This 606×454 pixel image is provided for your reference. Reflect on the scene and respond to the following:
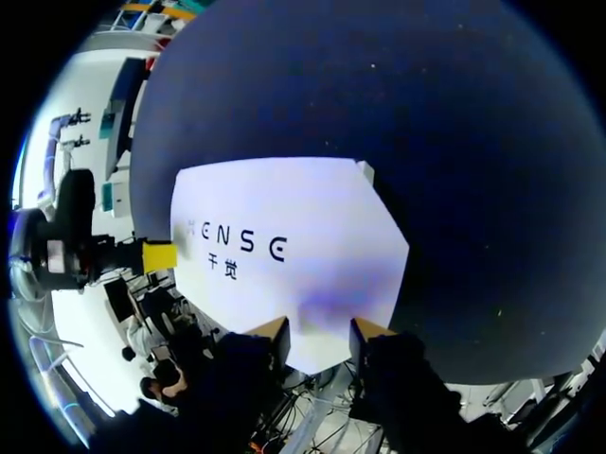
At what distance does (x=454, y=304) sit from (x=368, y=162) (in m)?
0.13

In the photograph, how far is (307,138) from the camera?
14.7 centimetres

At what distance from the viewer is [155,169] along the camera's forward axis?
284 millimetres

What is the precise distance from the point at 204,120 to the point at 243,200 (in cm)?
17.2

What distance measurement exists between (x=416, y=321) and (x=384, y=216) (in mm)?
101

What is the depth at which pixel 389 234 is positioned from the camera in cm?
10.5

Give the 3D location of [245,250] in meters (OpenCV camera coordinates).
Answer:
(-0.054, 0.005, 0.143)

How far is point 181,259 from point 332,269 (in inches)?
7.08

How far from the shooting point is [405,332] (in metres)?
0.15

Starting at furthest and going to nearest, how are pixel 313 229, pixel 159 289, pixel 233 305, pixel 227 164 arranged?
1. pixel 159 289
2. pixel 233 305
3. pixel 227 164
4. pixel 313 229

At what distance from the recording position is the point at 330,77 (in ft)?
0.41

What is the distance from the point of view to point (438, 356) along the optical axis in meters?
0.14

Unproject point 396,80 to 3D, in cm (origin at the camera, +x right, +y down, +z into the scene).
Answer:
(6.0, -12.3, 10.4)

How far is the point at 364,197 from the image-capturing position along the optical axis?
0.343 ft

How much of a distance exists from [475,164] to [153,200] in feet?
1.66

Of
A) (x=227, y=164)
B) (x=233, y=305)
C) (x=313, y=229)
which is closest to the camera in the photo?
(x=313, y=229)

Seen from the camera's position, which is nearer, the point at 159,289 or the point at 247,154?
the point at 247,154

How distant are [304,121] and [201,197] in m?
0.12

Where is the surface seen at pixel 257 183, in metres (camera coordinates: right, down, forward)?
(-0.042, -0.042, 0.130)

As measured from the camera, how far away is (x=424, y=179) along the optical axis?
118 mm

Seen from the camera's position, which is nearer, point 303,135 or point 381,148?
point 381,148

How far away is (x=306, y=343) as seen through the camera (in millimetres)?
138
